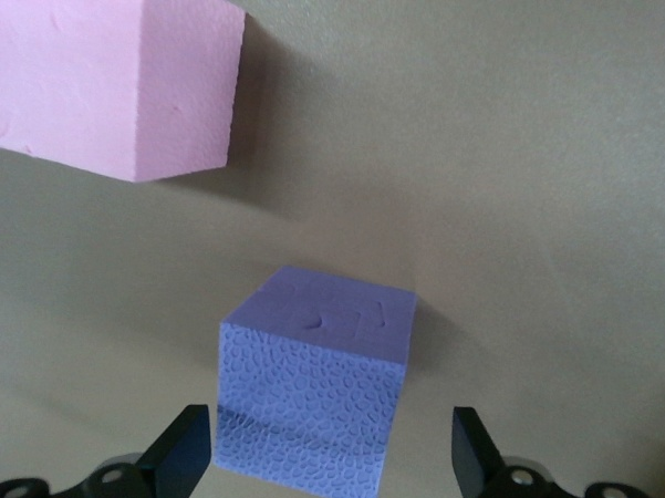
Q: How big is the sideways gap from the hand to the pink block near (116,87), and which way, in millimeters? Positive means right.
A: -56
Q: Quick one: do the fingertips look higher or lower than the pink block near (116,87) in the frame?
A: lower
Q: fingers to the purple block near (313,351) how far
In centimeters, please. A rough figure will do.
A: 5
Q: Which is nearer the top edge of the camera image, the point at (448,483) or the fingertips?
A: the fingertips
